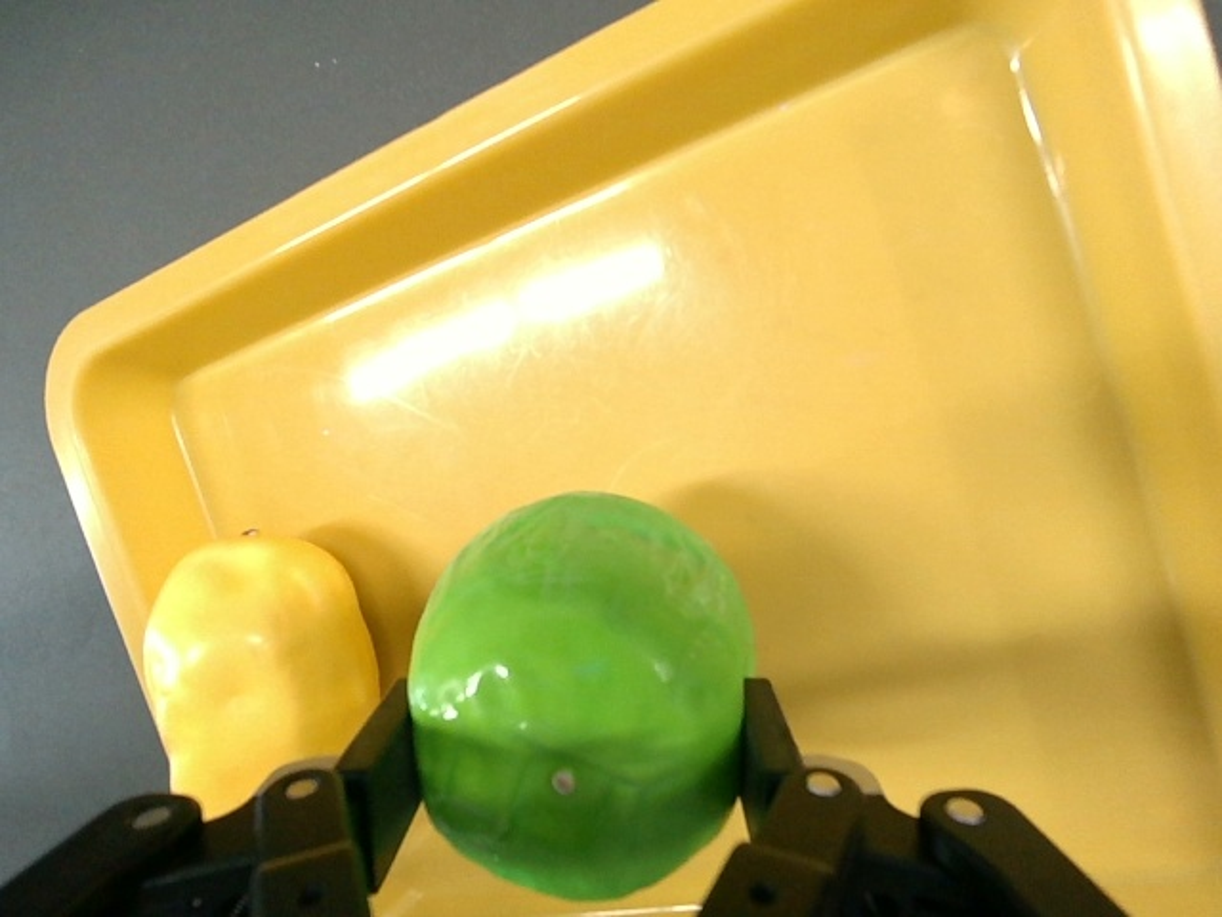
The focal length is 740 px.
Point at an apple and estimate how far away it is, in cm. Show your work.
Pixel: (579, 717)
Edges: (409, 675), (742, 715)
Span in pixels = sqrt((742 - 409)^2 + (715 - 675)^2) = 335 px
Actual span ≈ 6.2 cm
Depth = focal length * actual span / span in pixels = 740 * 6.2 / 335 = 13.7 cm
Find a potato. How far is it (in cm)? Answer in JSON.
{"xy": [260, 660], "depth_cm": 19.7}
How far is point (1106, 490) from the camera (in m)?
0.175
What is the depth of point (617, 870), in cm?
12.9
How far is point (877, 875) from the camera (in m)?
0.101
